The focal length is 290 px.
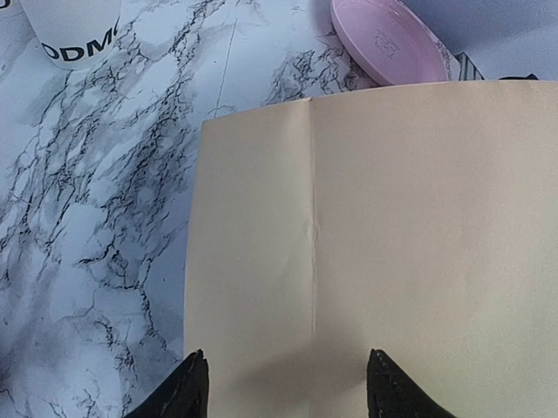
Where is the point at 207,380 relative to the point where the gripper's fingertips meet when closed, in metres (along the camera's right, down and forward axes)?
(-0.029, 0.007, 0.000)

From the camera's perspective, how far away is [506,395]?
67mm

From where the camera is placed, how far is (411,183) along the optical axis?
0.092 meters

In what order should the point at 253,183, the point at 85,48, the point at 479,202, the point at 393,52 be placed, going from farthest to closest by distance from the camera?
the point at 393,52 > the point at 85,48 > the point at 253,183 > the point at 479,202

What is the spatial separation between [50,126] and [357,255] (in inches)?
8.69

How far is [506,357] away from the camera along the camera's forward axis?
0.069 meters

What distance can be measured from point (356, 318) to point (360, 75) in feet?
0.948

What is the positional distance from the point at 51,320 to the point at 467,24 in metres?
0.746

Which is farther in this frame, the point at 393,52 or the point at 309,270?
the point at 393,52

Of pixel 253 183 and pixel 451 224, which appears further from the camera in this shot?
pixel 253 183

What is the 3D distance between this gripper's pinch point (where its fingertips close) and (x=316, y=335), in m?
0.016

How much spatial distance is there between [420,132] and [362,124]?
2.2 cm

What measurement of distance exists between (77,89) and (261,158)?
0.572ft

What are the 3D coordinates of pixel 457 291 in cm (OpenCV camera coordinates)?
(5.5, 2.4, 8.0)

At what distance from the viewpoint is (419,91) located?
9.5 cm

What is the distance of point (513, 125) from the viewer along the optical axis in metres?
0.079

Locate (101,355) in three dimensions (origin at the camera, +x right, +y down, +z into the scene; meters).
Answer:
(-0.121, 0.093, 0.154)

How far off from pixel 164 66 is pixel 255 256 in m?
0.187

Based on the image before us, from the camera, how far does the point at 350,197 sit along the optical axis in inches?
4.00

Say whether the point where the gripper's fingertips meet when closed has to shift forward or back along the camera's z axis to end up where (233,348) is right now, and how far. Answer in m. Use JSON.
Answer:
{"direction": "forward", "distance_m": 0.020}

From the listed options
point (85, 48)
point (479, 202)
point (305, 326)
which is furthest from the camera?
point (85, 48)

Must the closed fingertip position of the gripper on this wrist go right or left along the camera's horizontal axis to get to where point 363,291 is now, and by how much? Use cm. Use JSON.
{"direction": "right", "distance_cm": 2.5}

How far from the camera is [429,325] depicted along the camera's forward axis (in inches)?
3.24

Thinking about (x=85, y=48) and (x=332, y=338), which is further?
(x=85, y=48)

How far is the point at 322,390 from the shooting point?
0.310ft

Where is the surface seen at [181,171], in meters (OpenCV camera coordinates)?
(-0.073, -0.031, 0.200)

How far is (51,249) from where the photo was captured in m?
0.152
